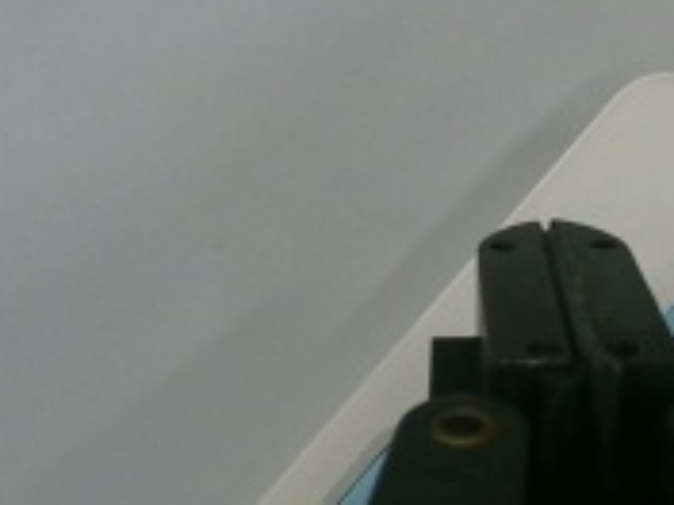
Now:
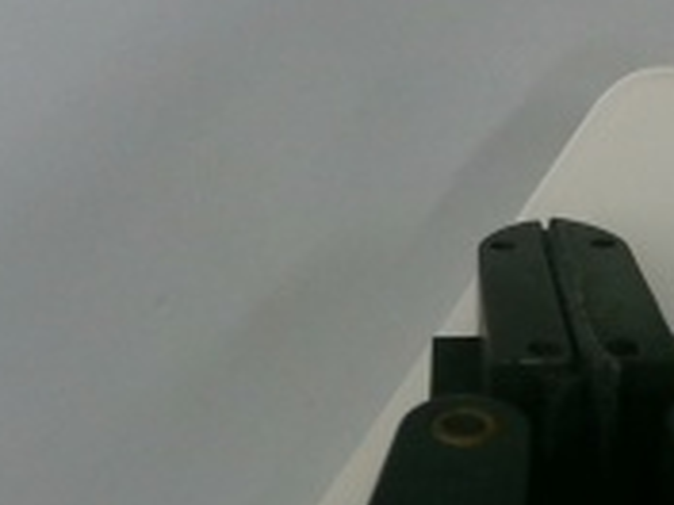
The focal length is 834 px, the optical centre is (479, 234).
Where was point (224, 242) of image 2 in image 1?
[281, 202]
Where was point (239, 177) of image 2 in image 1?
[300, 151]
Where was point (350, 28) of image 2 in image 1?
[407, 44]
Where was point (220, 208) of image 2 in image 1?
[281, 174]
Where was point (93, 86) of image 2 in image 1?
[183, 68]
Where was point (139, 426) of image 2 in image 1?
[187, 348]
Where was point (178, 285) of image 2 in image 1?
[236, 233]
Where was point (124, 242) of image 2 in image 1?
[193, 195]
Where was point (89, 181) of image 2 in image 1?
[169, 143]
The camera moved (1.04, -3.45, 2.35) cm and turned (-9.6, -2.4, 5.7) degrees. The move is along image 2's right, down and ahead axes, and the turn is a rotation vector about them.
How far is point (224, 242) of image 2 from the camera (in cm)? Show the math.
Match in image 1: (281, 202)
Lens distortion: small
Without the rotation = (281, 202) rotated by (9.6, 2.4, -5.7) degrees = (305, 79)
Shift in y = 79 − 242 = -163 px
Pixels from centre = 79 − 234 = -155 px
Depth = (focal length × move down − pixels from centre × move ahead) ÷ shift = (834 × (-3.45) − (-155) × 2.35) ÷ (-163) = (-2877.3 − (-364.25)) ÷ (-163) = -2513.05 ÷ (-163) = 15.4 cm
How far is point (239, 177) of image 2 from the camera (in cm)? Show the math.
Match in image 1: (300, 151)
Lens distortion: small
Without the rotation = (300, 151) rotated by (9.6, 2.4, -5.7) degrees = (317, 25)
Shift in y = 25 − 177 = -152 px
Pixels from centre = 25 − 234 = -209 px
Depth = (focal length × move down − pixels from centre × move ahead) ÷ shift = (834 × (-3.45) − (-209) × 2.35) ÷ (-152) = (-2877.3 − (-491.15)) ÷ (-152) = -2386.15 ÷ (-152) = 15.7 cm
